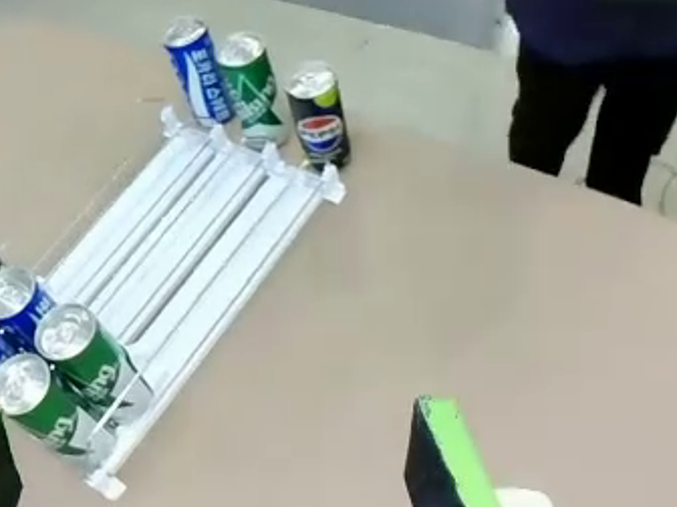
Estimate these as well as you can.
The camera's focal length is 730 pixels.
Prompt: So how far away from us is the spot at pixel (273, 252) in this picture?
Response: Around 71.4 centimeters

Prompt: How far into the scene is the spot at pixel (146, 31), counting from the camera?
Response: Around 236.1 centimeters

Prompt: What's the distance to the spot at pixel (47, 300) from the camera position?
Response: Around 58.3 centimeters

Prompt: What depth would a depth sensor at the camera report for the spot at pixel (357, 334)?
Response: Around 65.7 centimeters

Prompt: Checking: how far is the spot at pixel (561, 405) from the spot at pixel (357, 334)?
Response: Around 19.1 centimeters

